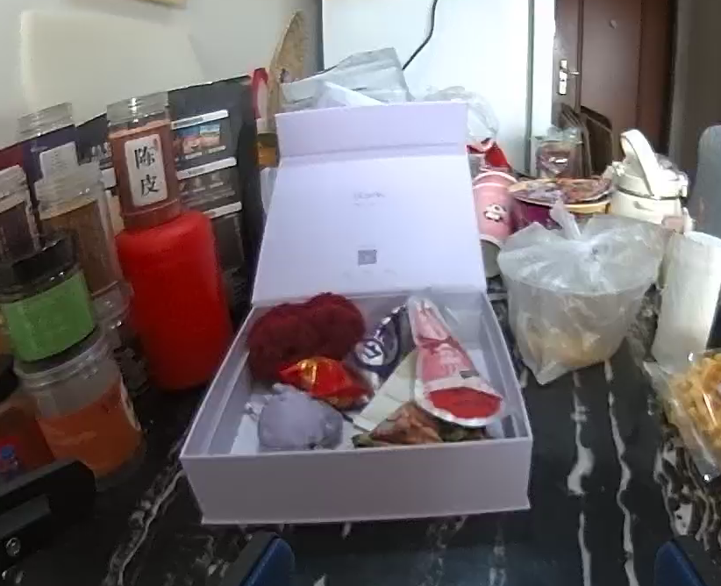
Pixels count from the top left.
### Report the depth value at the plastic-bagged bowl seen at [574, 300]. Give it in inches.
16.4 in, roughly.

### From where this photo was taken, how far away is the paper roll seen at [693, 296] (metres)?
Depth: 0.406 m.

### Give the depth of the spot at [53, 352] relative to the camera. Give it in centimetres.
Depth: 34.3 cm.

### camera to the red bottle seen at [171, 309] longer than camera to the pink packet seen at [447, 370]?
yes

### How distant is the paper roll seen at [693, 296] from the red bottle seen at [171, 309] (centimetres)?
roughly 45.9 cm

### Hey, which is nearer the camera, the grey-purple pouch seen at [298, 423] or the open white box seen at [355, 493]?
It's the open white box.

